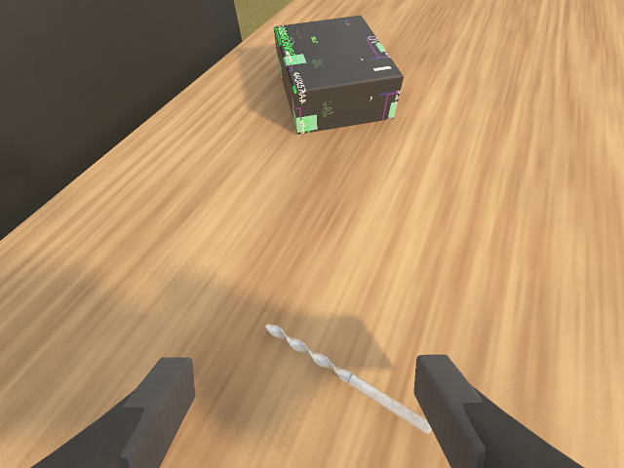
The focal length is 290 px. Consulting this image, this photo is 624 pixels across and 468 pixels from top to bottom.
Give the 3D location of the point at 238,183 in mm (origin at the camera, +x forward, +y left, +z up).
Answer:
(143, 36, 24)

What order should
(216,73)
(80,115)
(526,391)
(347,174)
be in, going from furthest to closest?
1. (80,115)
2. (216,73)
3. (347,174)
4. (526,391)

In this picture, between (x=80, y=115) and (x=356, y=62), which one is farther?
(x=80, y=115)

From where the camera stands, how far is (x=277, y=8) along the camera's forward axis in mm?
1712

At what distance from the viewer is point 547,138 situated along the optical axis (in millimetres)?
153

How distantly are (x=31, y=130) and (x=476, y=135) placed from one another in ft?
1.806

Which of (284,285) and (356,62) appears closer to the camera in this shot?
(284,285)

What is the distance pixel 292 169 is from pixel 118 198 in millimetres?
84

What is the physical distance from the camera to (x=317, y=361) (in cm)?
9.6

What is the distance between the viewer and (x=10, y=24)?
356mm

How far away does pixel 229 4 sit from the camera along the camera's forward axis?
645 mm

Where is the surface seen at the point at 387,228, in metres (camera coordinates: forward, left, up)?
(0.127, -0.032, 0.002)

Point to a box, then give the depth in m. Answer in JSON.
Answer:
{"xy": [335, 74], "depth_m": 0.146}

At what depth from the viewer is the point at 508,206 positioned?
13.1 cm

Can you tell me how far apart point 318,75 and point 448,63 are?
0.344ft

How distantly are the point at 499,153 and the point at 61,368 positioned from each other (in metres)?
0.205

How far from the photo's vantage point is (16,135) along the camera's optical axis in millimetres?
398

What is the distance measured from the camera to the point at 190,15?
569 millimetres
